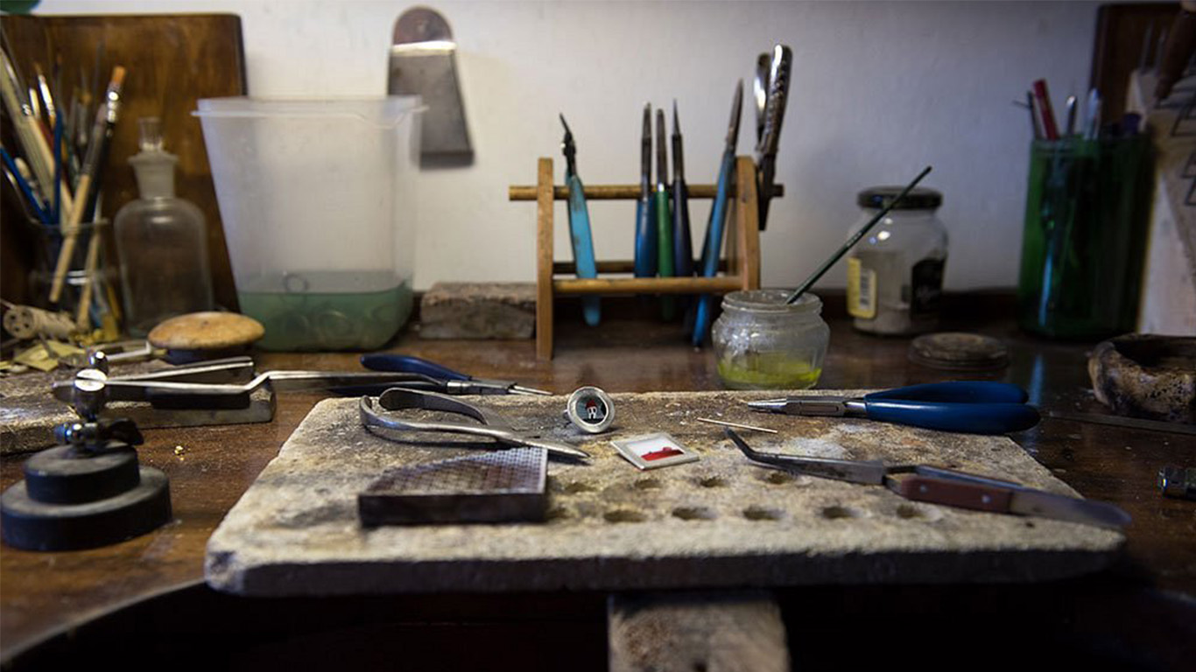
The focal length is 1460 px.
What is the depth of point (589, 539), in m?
0.552
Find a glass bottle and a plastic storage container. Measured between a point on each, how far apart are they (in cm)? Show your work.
Glass bottle: at (159, 241), depth ~ 86.5 cm
Plastic storage container: at (317, 215), depth ~ 83.0 cm
Offset across the image ~ 10.1 cm
Depth offset = 86.5 - 83.0 = 3.5 cm
Distance = sqrt(offset across the image**2 + depth offset**2) = sqrt(10.1**2 + 3.5**2) = 10.7 cm
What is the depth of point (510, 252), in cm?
94.8
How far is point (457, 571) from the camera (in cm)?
54.4
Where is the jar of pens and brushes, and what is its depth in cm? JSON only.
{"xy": [1085, 230], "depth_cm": 85.8}
